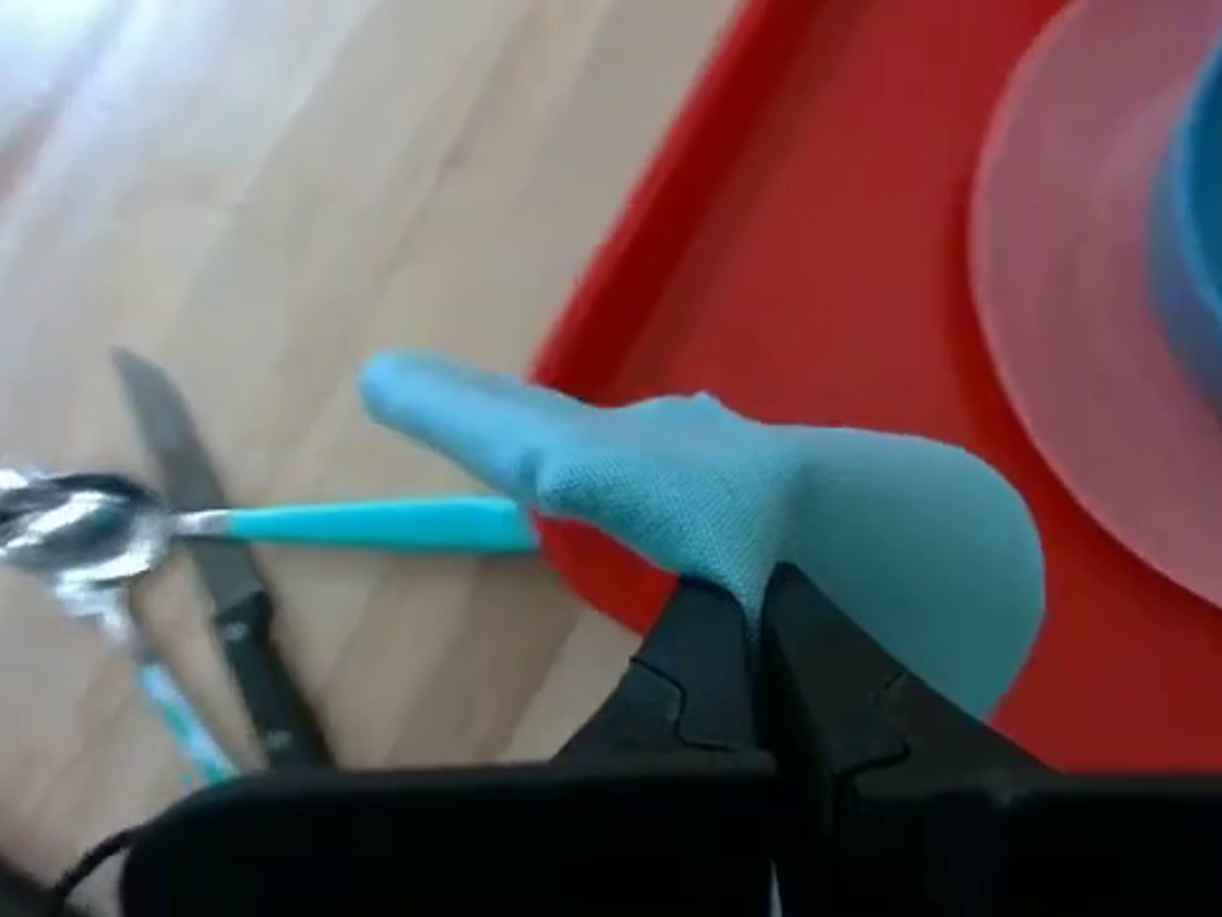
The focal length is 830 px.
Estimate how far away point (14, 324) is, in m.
0.316
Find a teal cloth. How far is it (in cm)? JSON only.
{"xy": [726, 492], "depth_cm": 10.4}
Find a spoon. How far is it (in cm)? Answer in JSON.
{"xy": [72, 526], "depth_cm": 29.1}
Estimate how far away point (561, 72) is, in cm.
31.8
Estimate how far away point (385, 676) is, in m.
0.287
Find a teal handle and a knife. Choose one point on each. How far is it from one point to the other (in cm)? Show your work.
Teal handle: at (428, 523), depth ≈ 28.3 cm
Knife: at (230, 576), depth ≈ 28.9 cm
Offset across the image ≈ 7.5 cm
Depth offset = 28.9 - 28.3 = 0.6 cm
Total distance = √(offset across the image² + depth offset²) = √(7.5² + 0.6²) = 7.5 cm
